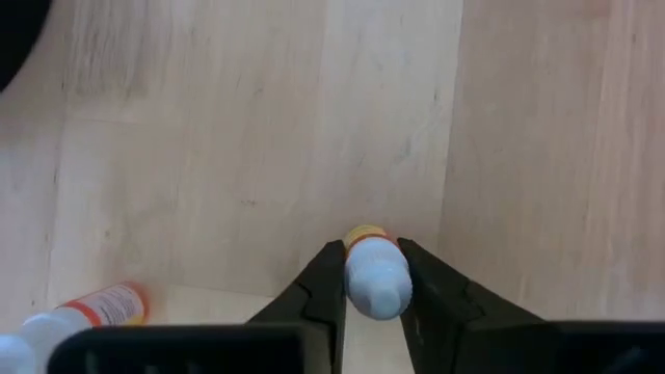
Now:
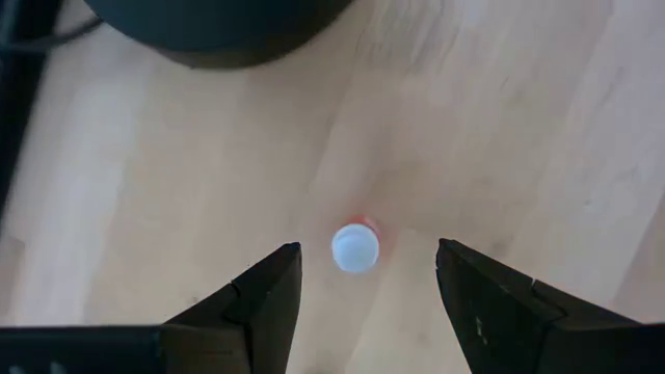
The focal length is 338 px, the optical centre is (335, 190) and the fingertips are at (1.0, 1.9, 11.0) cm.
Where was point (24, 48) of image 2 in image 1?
out of view
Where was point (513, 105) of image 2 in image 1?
[256, 102]
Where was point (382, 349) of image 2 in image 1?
out of view
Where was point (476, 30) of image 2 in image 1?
[193, 24]
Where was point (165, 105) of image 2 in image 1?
out of view
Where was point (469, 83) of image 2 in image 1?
[200, 89]
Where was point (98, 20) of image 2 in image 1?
out of view
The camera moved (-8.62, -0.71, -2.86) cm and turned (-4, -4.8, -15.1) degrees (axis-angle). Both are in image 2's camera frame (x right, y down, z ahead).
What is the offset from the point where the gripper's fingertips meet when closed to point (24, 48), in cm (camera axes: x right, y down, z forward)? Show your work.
In image 1: out of view, so can't triangulate
Depth by eye ≈ 16.0 cm
Right of the camera ≈ -14.9 cm
Down from the camera ≈ -6.8 cm
Offset = (right, down, depth) - fingertips = (-14.9, -6.8, 16.0) - (1.0, 1.9, 11.0) = (-15.9, -8.7, 5.0) cm
If I closed now, would that point be between the fingertips? no
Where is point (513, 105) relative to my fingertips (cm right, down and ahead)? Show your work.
In image 1: (256, 102)
Lens distortion: small
With the camera's turn undone = (256, 102) rotated by (4, 4.8, 15.1) degrees = (312, 64)
Shift in x = 312 - 513 = -201 px
Pixels from centre = 312 - 335 = -23 px
Depth = (focal length · move right - pixels from centre · move ahead) / shift = (338 · (-8.62) - (-23) · (-2.86)) / (-201) = (-2913.56 - 65.78) / (-201) = -2979.34 / (-201) = 14.8 cm
Right of the camera = (x - centre x) · depth / focal length = (513 - 335) · 14.8 / 338 = 7.8 cm
Down from the camera = (y - centre y) · depth / focal length = (105 - 190) · 14.8 / 338 = -3.7 cm
Offset = (right, down, depth) - fingertips = (7.8, -3.7, 14.8) - (1.0, 1.9, 11.0) = (6.8, -5.6, 3.8) cm
If I closed now, would that point be between the fingertips? no
